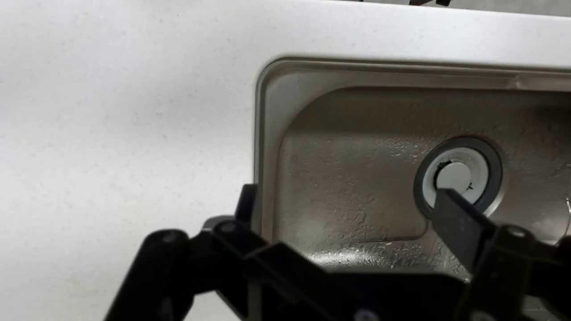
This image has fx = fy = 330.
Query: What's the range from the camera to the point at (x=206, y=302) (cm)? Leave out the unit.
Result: 42.8
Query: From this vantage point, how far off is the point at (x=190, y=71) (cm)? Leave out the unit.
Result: 34.7
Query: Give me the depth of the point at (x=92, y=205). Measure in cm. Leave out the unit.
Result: 37.8
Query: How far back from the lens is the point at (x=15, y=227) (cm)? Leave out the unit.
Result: 37.5
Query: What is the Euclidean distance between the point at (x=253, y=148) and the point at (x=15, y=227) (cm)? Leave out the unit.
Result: 28.7
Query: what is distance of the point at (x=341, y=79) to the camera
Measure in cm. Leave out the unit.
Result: 36.9
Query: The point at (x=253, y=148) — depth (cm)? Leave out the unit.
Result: 37.9
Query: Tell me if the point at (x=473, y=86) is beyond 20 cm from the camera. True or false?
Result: true
